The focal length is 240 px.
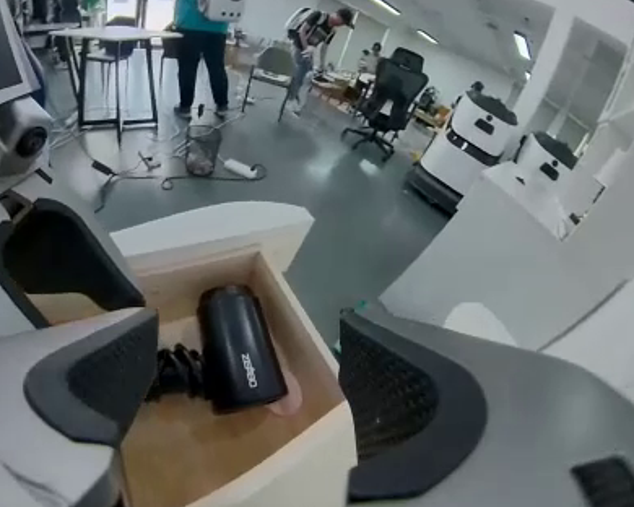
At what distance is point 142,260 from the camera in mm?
189

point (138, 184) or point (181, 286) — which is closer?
point (181, 286)

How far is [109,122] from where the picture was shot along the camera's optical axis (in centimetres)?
127.8

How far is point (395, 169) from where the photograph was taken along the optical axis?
8.700 feet

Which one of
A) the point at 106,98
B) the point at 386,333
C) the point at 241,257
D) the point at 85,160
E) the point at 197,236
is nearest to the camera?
the point at 386,333

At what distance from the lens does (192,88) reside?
1.70 meters

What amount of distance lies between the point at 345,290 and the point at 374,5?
599.1cm

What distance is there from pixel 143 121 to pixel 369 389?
219.1 cm

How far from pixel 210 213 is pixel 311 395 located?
217 millimetres

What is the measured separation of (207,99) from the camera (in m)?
2.10

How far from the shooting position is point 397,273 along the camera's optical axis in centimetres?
157.9

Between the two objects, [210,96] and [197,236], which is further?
[210,96]

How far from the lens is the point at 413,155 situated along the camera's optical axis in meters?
3.23

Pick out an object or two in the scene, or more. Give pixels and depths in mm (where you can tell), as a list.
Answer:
- drawer [218,489]
- dryer [239,369]: 202 mm

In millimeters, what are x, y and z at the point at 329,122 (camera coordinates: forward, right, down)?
(2922, 224, -1667)

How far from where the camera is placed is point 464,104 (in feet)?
5.88

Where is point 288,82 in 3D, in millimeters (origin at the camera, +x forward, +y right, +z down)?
(2015, -205, -1663)

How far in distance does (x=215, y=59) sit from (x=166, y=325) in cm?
235.3
